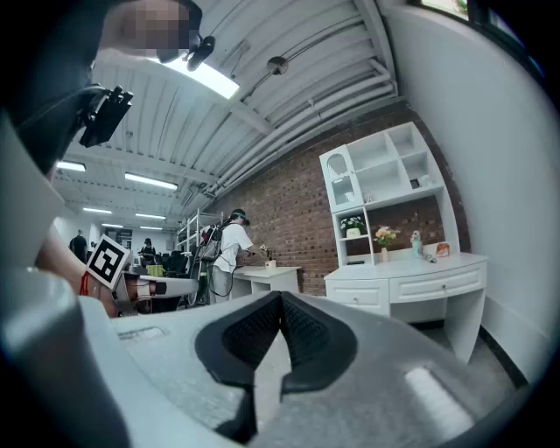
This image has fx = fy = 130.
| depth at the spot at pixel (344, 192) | 1.12 meters |
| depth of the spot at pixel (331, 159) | 1.24 meters |
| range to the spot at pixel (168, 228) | 4.02 meters |
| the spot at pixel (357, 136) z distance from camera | 1.35 meters |
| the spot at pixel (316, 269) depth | 1.54 meters |
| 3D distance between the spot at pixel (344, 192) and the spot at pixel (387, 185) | 0.48 meters |
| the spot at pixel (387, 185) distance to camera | 1.07 meters |
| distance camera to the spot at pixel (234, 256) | 1.35 meters |
